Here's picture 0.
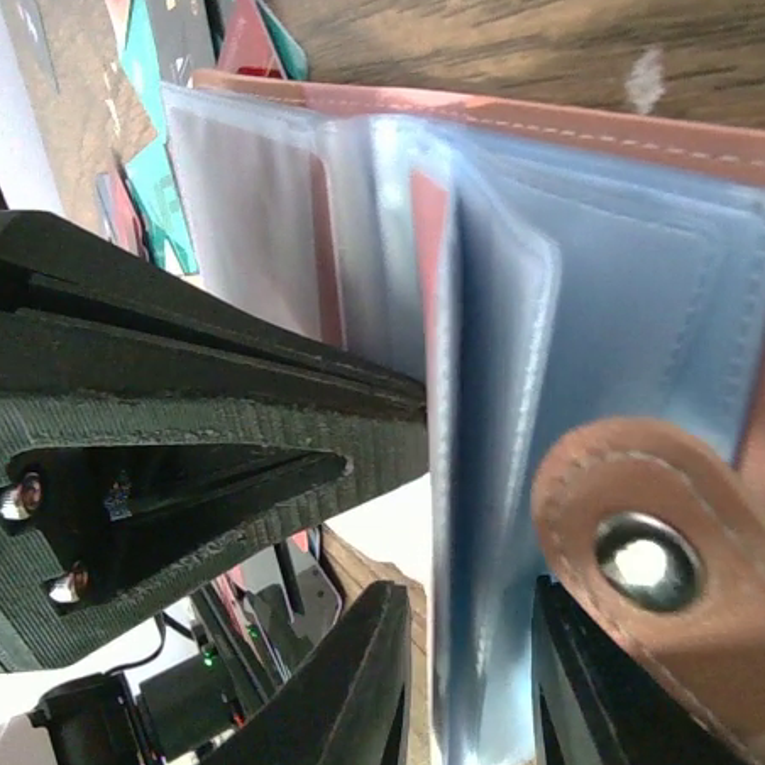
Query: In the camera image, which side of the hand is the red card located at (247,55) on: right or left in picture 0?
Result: Left.
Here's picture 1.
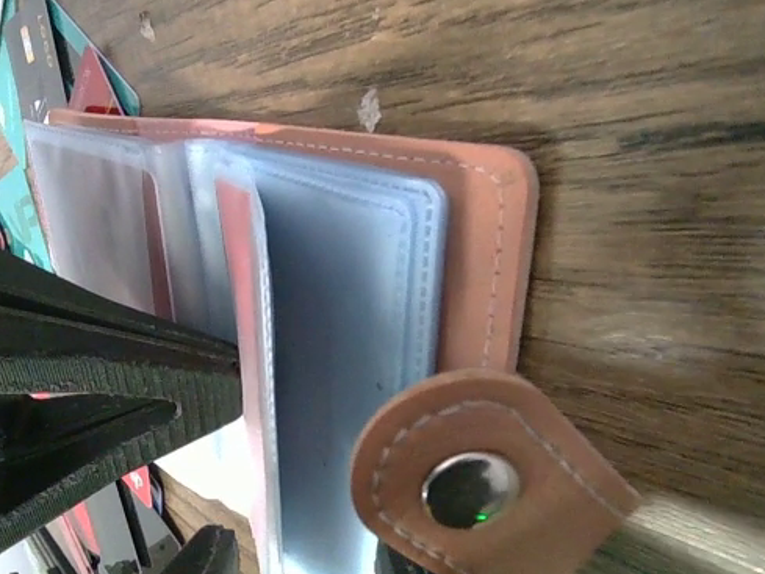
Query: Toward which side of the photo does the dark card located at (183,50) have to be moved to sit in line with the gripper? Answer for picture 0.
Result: Right.
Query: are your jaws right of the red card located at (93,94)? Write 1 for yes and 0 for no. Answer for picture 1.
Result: 1
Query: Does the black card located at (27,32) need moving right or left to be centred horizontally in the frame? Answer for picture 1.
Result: Right.
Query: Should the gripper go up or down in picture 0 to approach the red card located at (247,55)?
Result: Up.
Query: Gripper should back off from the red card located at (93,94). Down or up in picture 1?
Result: Down.
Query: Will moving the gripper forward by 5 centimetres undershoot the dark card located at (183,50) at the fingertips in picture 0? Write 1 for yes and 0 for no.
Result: 1
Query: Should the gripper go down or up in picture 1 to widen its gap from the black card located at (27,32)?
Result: Down.
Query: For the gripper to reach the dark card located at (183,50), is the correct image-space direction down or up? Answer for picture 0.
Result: Up.
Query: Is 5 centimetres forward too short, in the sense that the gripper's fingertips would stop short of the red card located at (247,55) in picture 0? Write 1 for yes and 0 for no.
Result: 1
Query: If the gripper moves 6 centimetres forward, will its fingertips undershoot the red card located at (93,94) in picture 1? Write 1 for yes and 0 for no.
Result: 1
